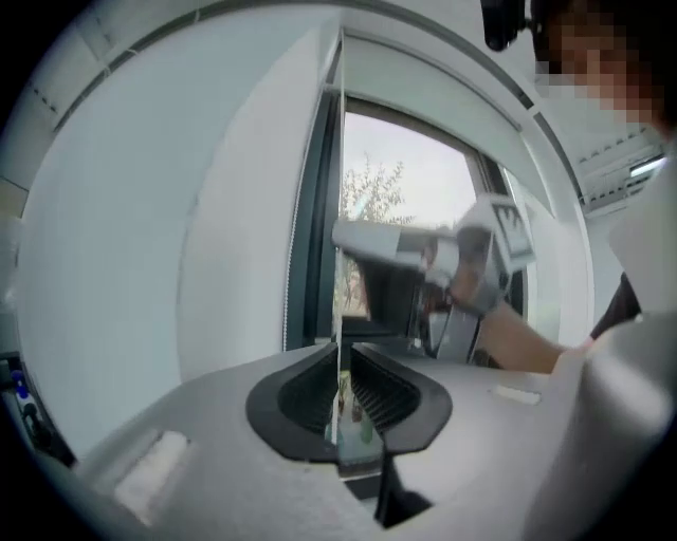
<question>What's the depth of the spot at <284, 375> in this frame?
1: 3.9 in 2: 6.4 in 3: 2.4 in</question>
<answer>3</answer>
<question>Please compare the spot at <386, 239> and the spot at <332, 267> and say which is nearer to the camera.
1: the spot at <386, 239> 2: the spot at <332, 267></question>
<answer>1</answer>
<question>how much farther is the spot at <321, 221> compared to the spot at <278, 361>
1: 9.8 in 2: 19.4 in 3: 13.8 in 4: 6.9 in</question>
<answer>1</answer>
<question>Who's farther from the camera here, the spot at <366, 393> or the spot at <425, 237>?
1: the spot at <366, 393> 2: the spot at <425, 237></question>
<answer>2</answer>
